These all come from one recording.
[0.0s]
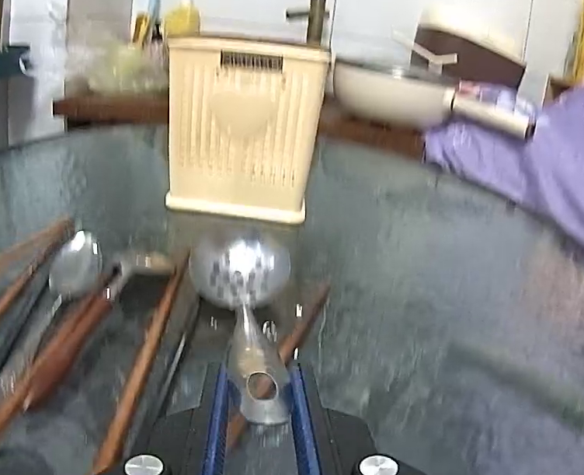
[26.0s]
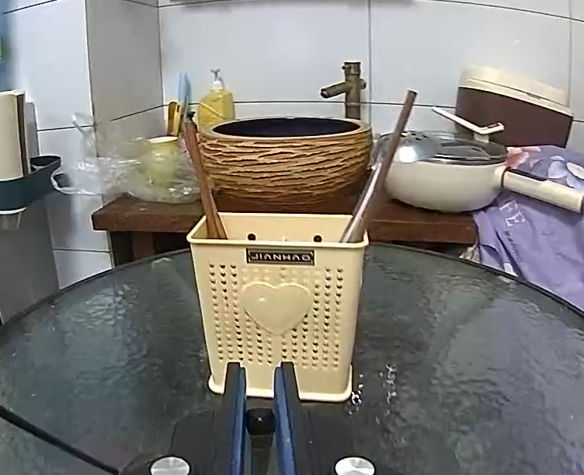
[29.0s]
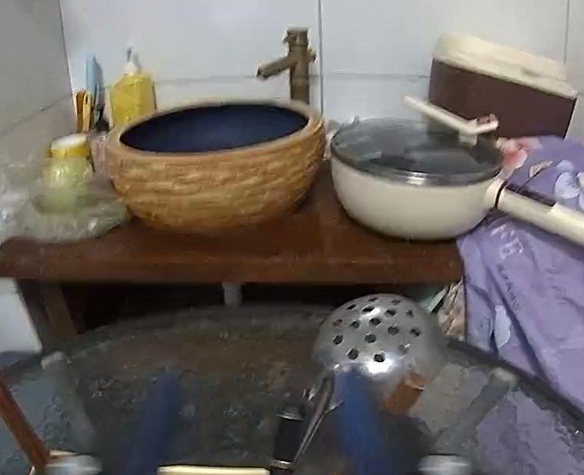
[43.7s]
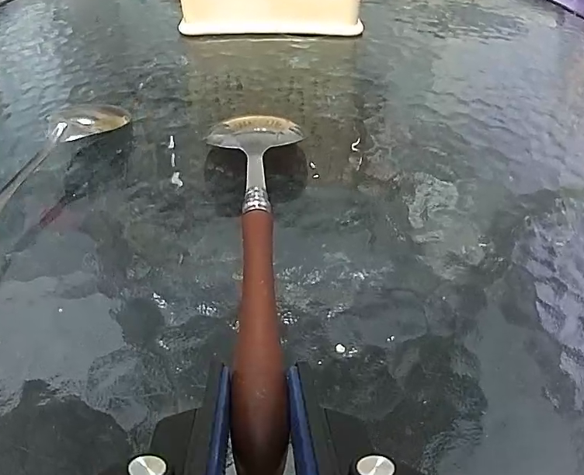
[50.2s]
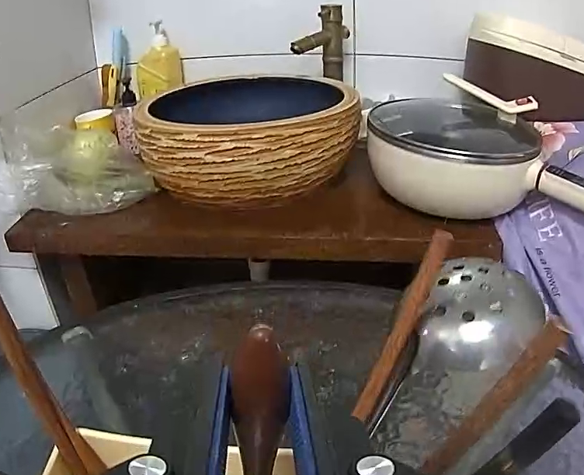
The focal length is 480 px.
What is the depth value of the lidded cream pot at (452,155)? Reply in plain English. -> The photo places the lidded cream pot at (452,155) at a depth of 62.2 centimetres.
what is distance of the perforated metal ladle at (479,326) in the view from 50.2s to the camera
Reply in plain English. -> Seen from the camera, the perforated metal ladle at (479,326) in the view from 50.2s lies at a depth of 17.8 centimetres.
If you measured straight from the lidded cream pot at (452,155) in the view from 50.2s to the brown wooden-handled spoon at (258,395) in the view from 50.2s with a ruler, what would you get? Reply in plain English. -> The direct distance between the lidded cream pot at (452,155) in the view from 50.2s and the brown wooden-handled spoon at (258,395) in the view from 50.2s works out to 58.1 centimetres.
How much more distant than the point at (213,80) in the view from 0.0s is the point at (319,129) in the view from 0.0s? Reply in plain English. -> The range offset of the point at (319,129) in the view from 0.0s beyond the point at (213,80) in the view from 0.0s is 54.4 centimetres.
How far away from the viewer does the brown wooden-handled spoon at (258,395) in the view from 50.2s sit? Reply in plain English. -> The depth of the brown wooden-handled spoon at (258,395) in the view from 50.2s is 10.9 centimetres.
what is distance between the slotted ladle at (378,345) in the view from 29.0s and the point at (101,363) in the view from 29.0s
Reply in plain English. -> The real-world distance between the slotted ladle at (378,345) in the view from 29.0s and the point at (101,363) in the view from 29.0s is approximately 40.9 centimetres.
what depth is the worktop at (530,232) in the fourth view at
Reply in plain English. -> The worktop at (530,232) in the fourth view appears at a camera distance of 18.7 centimetres.
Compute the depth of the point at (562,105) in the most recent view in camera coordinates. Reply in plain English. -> The point at (562,105) in the most recent view sits 75.6 centimetres from the camera.
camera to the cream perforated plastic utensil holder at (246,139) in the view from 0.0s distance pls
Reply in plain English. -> The depth at the cream perforated plastic utensil holder at (246,139) in the view from 0.0s is 42.8 centimetres.
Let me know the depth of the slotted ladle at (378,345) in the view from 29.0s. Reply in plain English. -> The depth at the slotted ladle at (378,345) in the view from 29.0s is 21.4 centimetres.
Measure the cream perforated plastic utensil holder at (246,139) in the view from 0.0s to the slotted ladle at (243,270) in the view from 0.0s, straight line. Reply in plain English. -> The actual distance between the cream perforated plastic utensil holder at (246,139) in the view from 0.0s and the slotted ladle at (243,270) in the view from 0.0s is close to 15.7 centimetres.
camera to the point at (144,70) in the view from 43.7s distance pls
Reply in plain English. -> The point at (144,70) in the view from 43.7s sits 28.5 centimetres from the camera.
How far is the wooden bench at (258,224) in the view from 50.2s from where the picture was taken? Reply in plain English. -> From the look of it, the wooden bench at (258,224) in the view from 50.2s is 70.4 centimetres from the camera.
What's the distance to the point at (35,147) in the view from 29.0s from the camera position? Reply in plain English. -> The camera's distance to the point at (35,147) in the view from 29.0s comes out to 89.3 centimetres.
